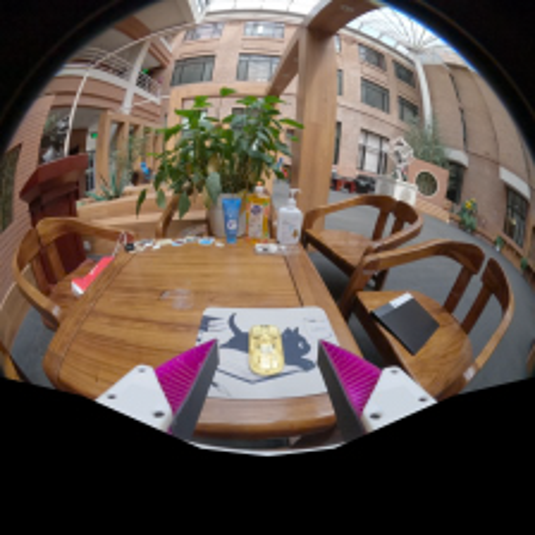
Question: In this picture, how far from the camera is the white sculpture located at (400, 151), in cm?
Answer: 443.5 centimeters

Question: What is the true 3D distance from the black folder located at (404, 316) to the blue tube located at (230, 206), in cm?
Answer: 75.9 centimeters

